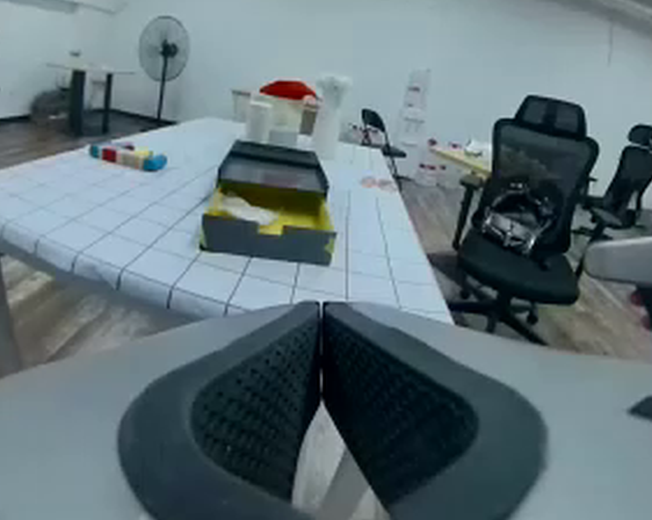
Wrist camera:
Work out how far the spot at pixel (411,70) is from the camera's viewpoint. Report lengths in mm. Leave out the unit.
3599
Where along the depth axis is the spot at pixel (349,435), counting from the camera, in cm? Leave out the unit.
11.1
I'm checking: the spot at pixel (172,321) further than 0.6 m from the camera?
Nope.
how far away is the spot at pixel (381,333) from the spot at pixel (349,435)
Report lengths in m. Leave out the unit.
0.038
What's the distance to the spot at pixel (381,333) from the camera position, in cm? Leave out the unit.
9.8
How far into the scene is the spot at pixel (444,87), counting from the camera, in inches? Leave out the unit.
143.8
